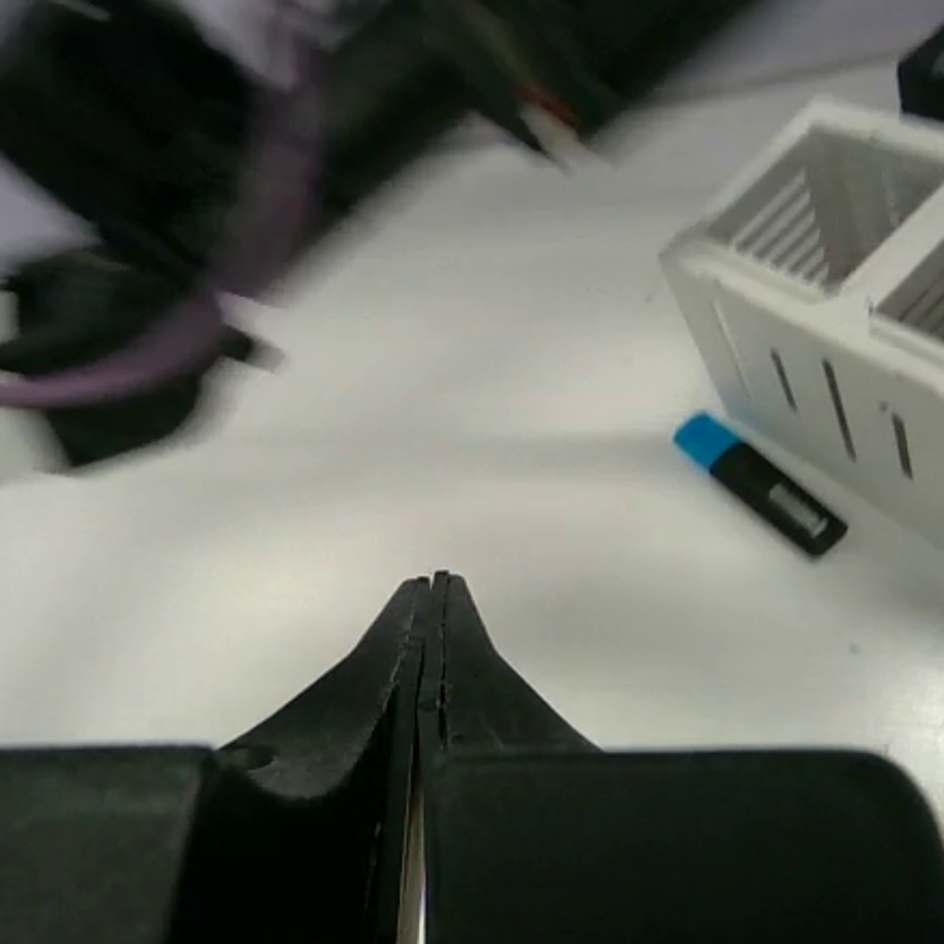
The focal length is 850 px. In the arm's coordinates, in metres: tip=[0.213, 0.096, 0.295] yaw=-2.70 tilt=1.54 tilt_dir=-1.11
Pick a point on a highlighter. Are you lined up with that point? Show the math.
Highlighter: pixel (714, 446)
Where the gripper would land if lowered straight down: (772, 901)
Offset right in the picture ≈ 0.023 m (as if seen from straight overhead; perspective puts the point's pixel left of the landing spot)
Offset up in the picture ≈ 0.213 m
Picture right, in the arm's axes = (cos(yaw), sin(yaw)) = (cos(-2.70), sin(-2.70)) = (-0.904, -0.427)
Picture up, in the arm's axes = (-sin(yaw), cos(yaw)) = (0.427, -0.904)
Move = offset right × picture right + offset up × picture up = 0.023 × (-0.904, -0.427) + 0.213 × (0.427, -0.904) = (0.070, -0.202) m
Goal = tip + move = (0.213, 0.096) + (0.070, -0.202) = (0.283, -0.106) m
Distance to move = √(0.070² + (-0.202)²) = 0.214 m
Lined up (within 0.02 m)? 0.214 ≥ 0.02, so no
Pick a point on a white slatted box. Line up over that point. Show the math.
White slatted box: pixel (820, 317)
Where the gripper would land if lowered straight down: (772, 901)
Offset right in the picture ≈ 0.085 m
Offset up in the picture ≈ 0.168 m
Picture right, in the arm's axes = (cos(yaw), sin(yaw)) = (cos(-2.70), sin(-2.70)) = (-0.904, -0.427)
Picture up, in the arm's axes = (-sin(yaw), cos(yaw)) = (0.427, -0.904)
Move = offset right × picture right + offset up × picture up = 0.085 × (-0.904, -0.427) + 0.168 × (0.427, -0.904) = (-0.005, -0.188) m
Goal = tip + move = (0.213, 0.096) + (-0.005, -0.188) = (0.208, -0.092) m
Distance to move = √((-0.005)² + (-0.188)²) = 0.188 m
Already lined up (within 0.02 m)? 0.188 ≥ 0.02, so no
